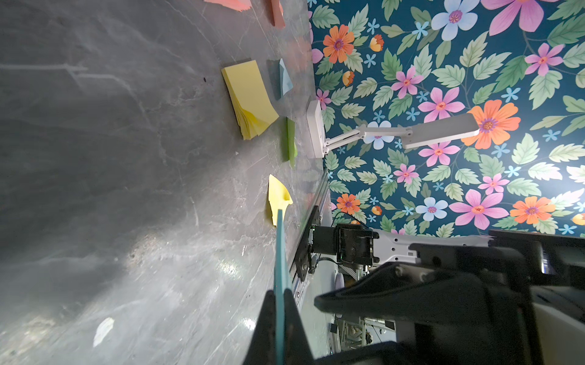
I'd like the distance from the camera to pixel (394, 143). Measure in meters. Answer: Around 0.658 meters.
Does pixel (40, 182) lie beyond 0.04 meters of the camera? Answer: Yes
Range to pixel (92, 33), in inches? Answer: Approximately 4.6 inches.
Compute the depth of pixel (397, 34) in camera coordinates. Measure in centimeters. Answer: It's 53.9 centimeters away.
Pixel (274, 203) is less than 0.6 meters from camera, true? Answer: Yes
